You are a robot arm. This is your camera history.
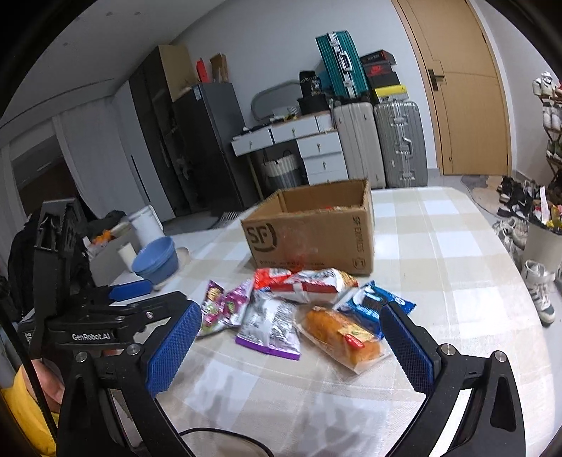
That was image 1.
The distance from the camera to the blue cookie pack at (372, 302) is 224 mm.
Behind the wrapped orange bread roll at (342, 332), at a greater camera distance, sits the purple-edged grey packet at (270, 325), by 48 mm.
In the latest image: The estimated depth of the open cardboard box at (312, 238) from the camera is 302 mm.
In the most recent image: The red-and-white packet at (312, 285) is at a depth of 233 mm.
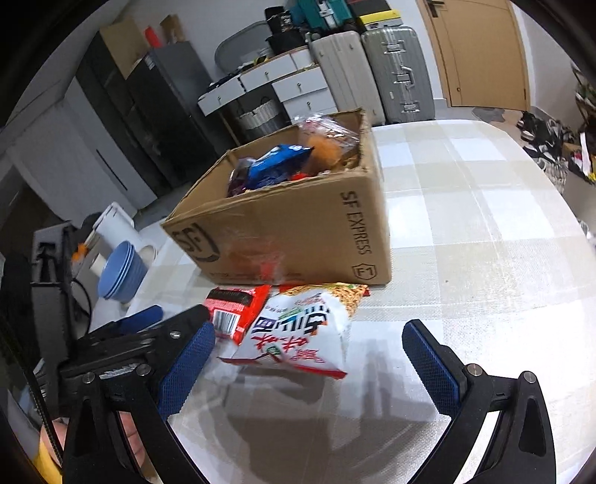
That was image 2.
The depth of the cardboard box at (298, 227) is 150 mm.
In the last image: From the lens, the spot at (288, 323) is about 146 mm away.
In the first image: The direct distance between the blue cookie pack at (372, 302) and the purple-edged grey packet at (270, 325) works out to 123 mm.
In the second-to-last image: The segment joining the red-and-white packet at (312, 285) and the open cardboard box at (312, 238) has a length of 84 mm.
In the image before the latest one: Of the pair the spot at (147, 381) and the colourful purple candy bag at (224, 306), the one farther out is the colourful purple candy bag at (224, 306).
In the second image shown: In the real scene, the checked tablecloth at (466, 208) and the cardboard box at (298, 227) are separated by 185 mm, point to point.
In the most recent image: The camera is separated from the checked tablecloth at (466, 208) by 199 mm.
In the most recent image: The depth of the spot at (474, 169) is 228 mm.
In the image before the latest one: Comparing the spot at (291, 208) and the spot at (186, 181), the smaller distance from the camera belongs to the spot at (291, 208).
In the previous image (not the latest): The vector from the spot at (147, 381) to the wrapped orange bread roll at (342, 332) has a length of 180 mm.
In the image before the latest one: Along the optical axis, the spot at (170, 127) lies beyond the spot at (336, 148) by 587 mm.
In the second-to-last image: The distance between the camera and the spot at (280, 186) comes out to 1993 mm.
